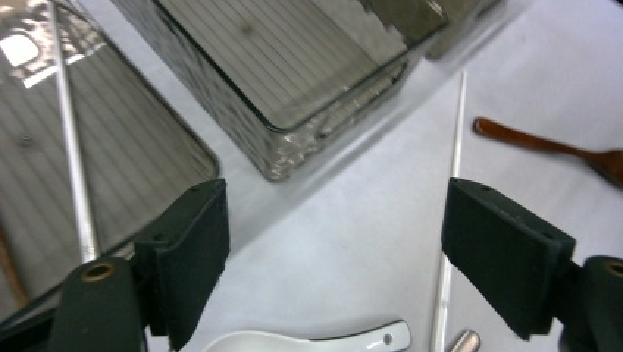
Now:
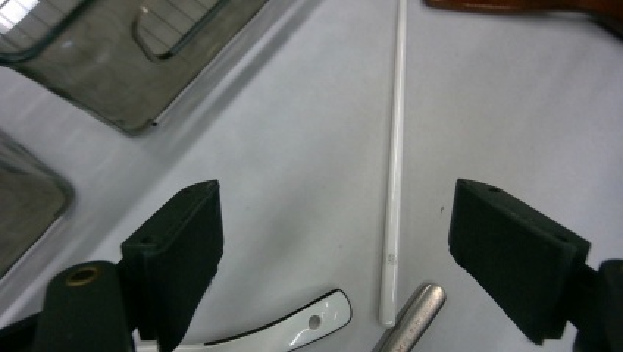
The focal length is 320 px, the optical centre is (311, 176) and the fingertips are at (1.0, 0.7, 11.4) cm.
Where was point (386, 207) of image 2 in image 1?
[440, 266]
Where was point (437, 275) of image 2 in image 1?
[474, 324]
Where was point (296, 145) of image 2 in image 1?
[381, 210]
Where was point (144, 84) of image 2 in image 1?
[302, 150]
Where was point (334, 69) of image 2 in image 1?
[411, 163]
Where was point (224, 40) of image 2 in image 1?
[345, 131]
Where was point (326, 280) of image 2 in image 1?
[394, 312]
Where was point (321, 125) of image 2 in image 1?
[399, 199]
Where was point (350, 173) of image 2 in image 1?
[417, 237]
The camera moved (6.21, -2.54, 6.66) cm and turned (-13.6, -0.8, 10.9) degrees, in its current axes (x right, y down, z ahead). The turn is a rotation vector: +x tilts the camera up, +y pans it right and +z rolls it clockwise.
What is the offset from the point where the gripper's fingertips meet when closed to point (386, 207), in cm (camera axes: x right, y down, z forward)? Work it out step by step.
In image 1: (440, 266)
Lens distortion: small
Corrected for the turn = (440, 266) rotated by (13.6, 0.8, -10.9) degrees = (449, 163)
Shift in x = 449 - 386 = 63 px
Pixels from centre = 449 - 311 = 138 px
Depth = (focal length · move right - pixels from centre · move ahead) / shift = (320 · 6.21 - 138 · 6.66) / 63 = (1987.2 - 919.08) / 63 = 1068.12 / 63 = 17.0 cm
Right of the camera = (x - centre x) · depth / focal length = (386 - 311) · 17.0 / 320 = 4.0 cm
Down from the camera = (y - centre y) · depth / focal length = (207 - 176) · 17.0 / 320 = 1.6 cm
Offset = (right, down, depth) - fingertips = (4.0, 1.6, 17.0) - (1.0, 0.7, 11.4) = (3.0, 0.9, 5.6) cm
Would the fingertips close on that exact spot? no
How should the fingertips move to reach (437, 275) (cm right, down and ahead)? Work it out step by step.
In image 1: (474, 324)
Lens distortion: small
Corrected for the turn = (474, 324) rotated by (13.6, 0.8, -10.9) degrees = (486, 210)
Shift in y = 210 - 275 = -65 px
Pixels from centre = 210 - 176 = 34 px
Depth = (focal length · move down - pixels from centre · move ahead) / shift = (320 · (-2.54) - 34 · 6.66) / (-65) = (-812.8 - 226.44) / (-65) = -1039.24 / (-65) = 16.0 cm
Right of the camera = (x - centre x) · depth / focal length = (437 - 311) · 16.0 / 320 = 6.3 cm
Down from the camera = (y - centre y) · depth / focal length = (275 - 176) · 16.0 / 320 = 5.0 cm
Offset = (right, down, depth) - fingertips = (6.3, 5.0, 16.0) - (1.0, 0.7, 11.4) = (5.3, 4.3, 4.6) cm
Would the fingertips close on that exact spot? no
